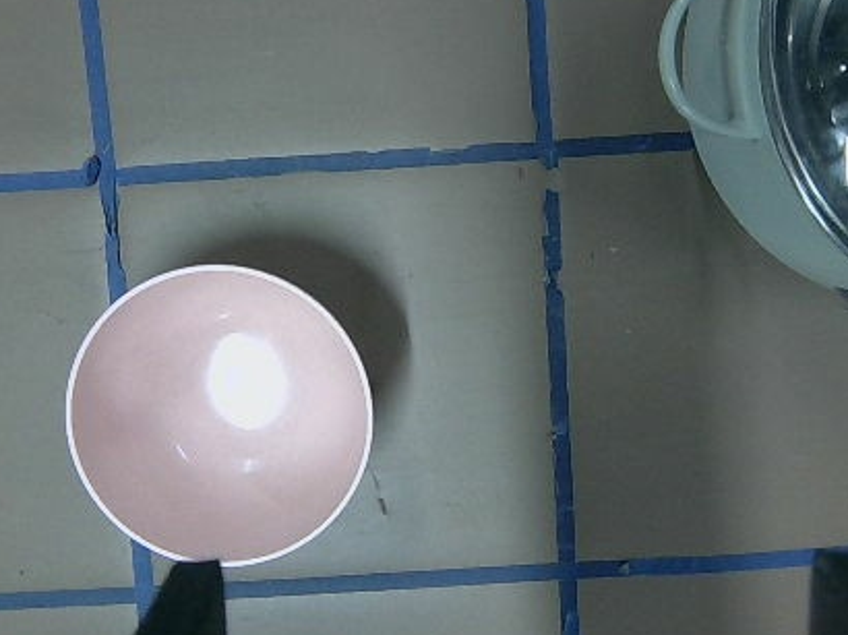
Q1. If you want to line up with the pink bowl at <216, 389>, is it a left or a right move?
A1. Left.

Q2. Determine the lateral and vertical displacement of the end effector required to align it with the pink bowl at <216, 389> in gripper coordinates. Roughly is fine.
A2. Move 14 cm to the left and 7 cm down.

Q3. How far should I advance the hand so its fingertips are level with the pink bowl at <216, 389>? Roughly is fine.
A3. 36 cm or so.

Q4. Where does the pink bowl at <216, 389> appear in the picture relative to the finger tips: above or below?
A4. The pink bowl at <216, 389> appears above the finger tips in the picture.

